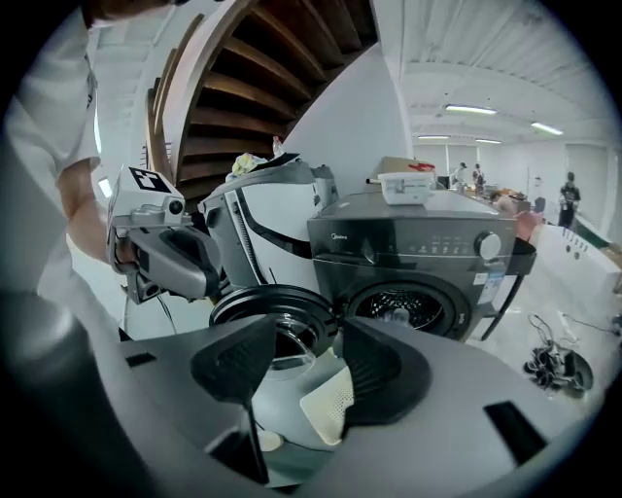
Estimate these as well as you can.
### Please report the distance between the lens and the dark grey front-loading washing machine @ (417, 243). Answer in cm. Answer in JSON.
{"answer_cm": 30.1}

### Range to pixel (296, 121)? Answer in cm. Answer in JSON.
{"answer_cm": 141.4}

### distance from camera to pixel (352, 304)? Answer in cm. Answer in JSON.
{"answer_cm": 49.2}

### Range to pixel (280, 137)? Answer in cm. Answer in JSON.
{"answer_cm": 152.6}

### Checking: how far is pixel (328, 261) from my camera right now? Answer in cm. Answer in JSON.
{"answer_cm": 45.6}

